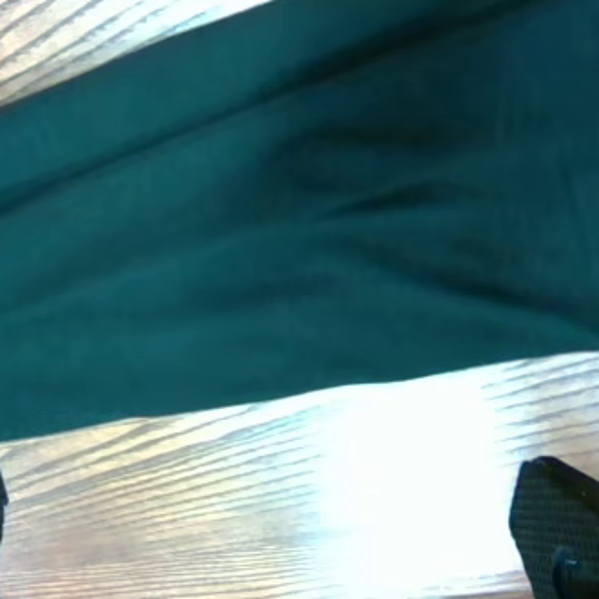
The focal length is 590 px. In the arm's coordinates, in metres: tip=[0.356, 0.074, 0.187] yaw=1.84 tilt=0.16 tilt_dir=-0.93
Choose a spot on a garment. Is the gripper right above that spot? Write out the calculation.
Garment: pixel (341, 194)
Where the gripper would land: (325, 150)
Error right in the image ≈ 0.009 m
Error up in the image ≈ -0.019 m
Image right, in the arm's axes = (cos(yaw), sin(yaw)) = (cos(1.84), sin(1.84)) = (-0.266, 0.964)
Image up, in the arm's axes = (-sin(yaw), cos(yaw)) = (-0.964, -0.266)
Move = error right * image right + error up * image up = 0.009 * (-0.266, 0.964) + (-0.019) * (-0.964, -0.266) = (0.016, 0.014) m
New position = tip + move = (0.356, 0.074) + (0.016, 0.014) = (0.372, 0.088) m
Length of the move = sqrt(0.016^2 + 0.014^2) = 0.021 m
Lined up (within 0.02 m)? 0.021 >= 0.02, so no
